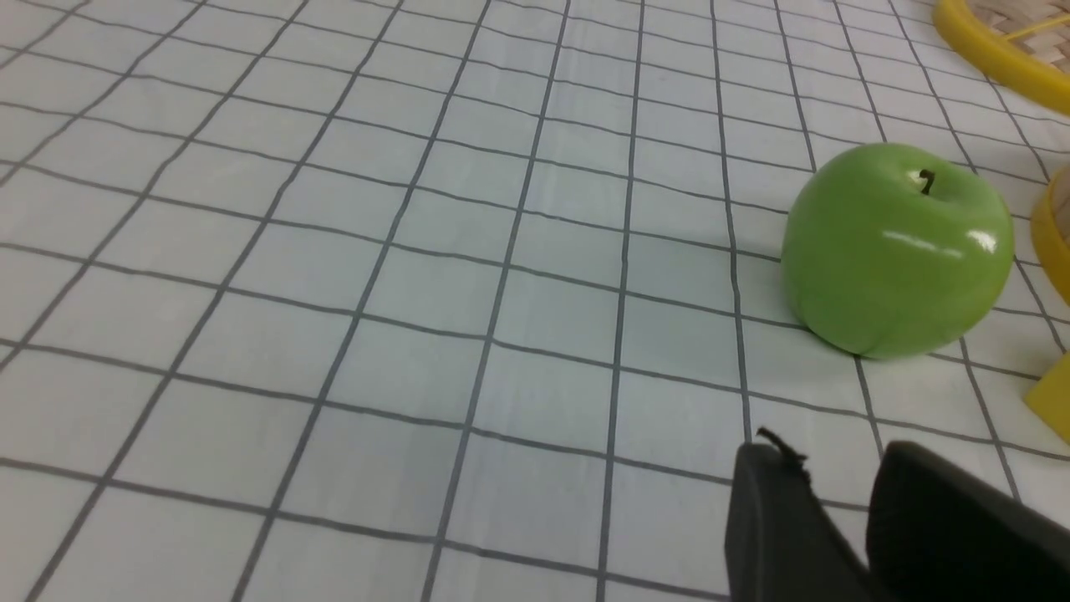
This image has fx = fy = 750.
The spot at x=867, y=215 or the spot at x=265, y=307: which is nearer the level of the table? the spot at x=265, y=307
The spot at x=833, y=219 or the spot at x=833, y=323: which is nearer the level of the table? the spot at x=833, y=323
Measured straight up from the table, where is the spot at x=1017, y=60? about 18 millimeters
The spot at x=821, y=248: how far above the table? about 41 millimeters
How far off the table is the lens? about 200 millimeters
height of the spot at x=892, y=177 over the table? about 67 millimeters
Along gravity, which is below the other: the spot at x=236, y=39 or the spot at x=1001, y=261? the spot at x=236, y=39
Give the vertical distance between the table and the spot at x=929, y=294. about 44 millimeters
